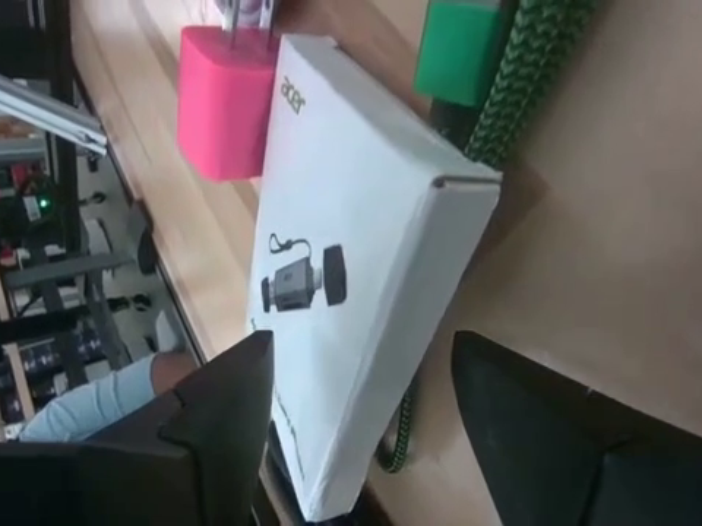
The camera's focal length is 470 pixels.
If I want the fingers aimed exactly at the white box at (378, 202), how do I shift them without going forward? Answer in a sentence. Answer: Translate 0.1 cm right and 3.6 cm up.
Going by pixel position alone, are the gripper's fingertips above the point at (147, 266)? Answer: No.
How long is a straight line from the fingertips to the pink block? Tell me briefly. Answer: 8.6 cm away.
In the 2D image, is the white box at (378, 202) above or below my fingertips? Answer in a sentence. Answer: In the 2D image, the white box at (378, 202) is above the fingertips.
